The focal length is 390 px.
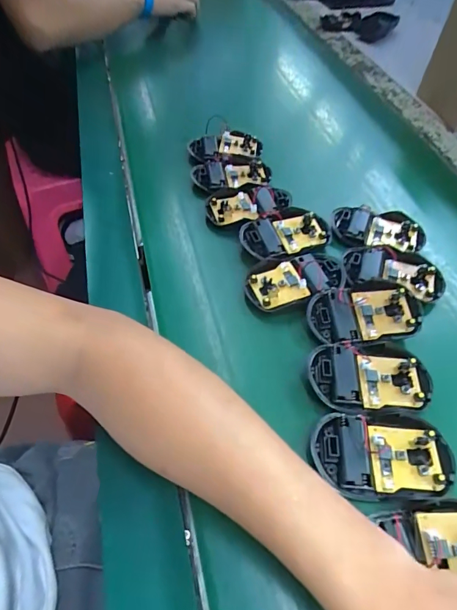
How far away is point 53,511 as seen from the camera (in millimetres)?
399

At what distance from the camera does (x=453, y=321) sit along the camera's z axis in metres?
0.36

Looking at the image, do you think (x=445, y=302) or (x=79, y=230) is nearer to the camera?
(x=445, y=302)

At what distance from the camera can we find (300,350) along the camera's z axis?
1.095 ft

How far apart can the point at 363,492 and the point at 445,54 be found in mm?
597

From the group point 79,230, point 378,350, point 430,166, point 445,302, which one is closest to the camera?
point 378,350

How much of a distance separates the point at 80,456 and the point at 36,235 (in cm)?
80.6

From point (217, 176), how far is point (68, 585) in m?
0.45

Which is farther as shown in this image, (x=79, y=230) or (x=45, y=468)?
(x=79, y=230)

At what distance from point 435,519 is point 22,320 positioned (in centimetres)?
28.5

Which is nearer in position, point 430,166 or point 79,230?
point 430,166

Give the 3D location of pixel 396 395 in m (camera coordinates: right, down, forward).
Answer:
(0.132, 0.071, 0.309)

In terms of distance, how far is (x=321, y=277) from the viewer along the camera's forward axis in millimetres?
373

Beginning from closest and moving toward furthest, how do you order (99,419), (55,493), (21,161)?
(99,419)
(55,493)
(21,161)

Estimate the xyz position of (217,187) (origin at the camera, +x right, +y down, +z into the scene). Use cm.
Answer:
(-1.3, -13.9, 46.9)

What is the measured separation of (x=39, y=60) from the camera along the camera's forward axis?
2.443 feet

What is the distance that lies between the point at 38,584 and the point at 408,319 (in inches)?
15.60

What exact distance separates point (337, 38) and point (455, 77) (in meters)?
0.33

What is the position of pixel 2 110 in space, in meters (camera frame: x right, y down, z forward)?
(-0.555, -0.477, 0.968)

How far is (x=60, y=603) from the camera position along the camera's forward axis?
0.35 m

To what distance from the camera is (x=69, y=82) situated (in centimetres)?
72.2

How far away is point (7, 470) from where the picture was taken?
0.42 m

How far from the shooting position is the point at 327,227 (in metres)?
0.42
